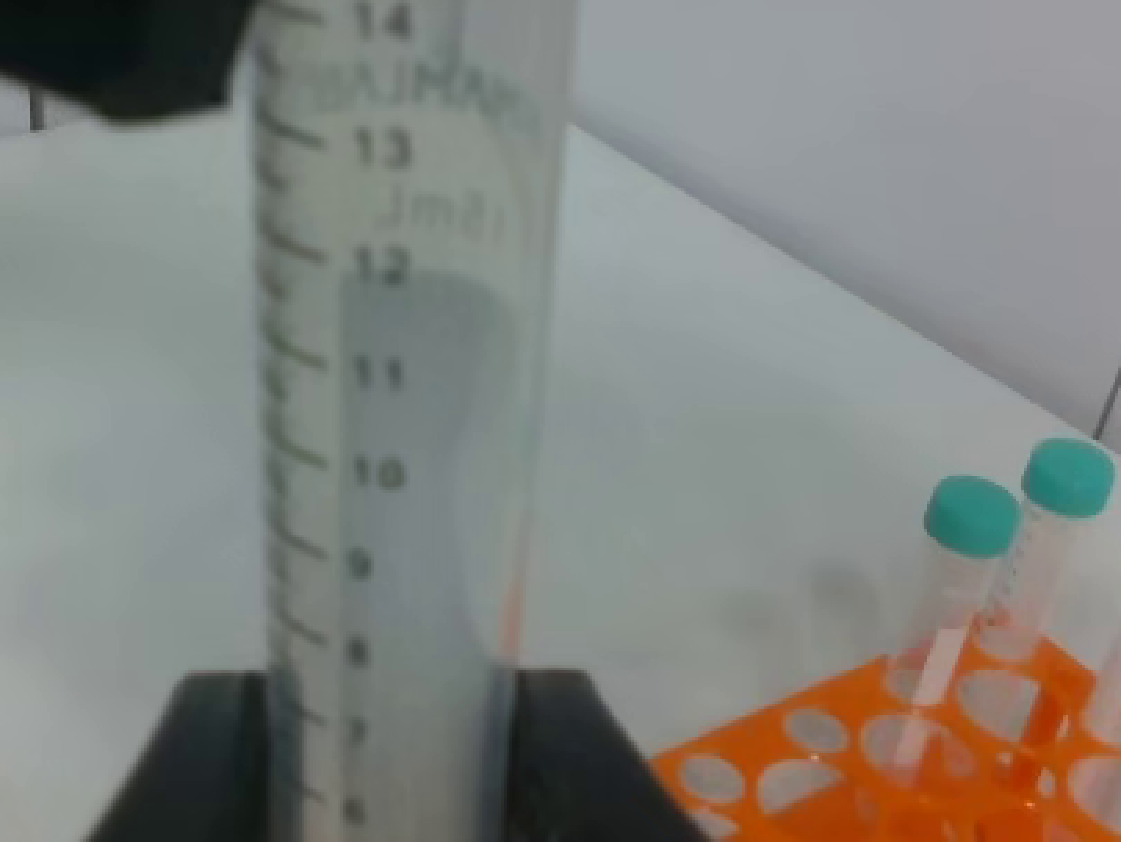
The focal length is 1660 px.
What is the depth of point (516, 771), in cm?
10.3
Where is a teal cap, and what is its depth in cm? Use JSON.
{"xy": [970, 519], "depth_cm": 41.5}
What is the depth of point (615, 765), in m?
0.097
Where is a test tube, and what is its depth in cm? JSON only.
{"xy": [1069, 483], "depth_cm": 43.1}
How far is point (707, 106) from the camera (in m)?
0.794
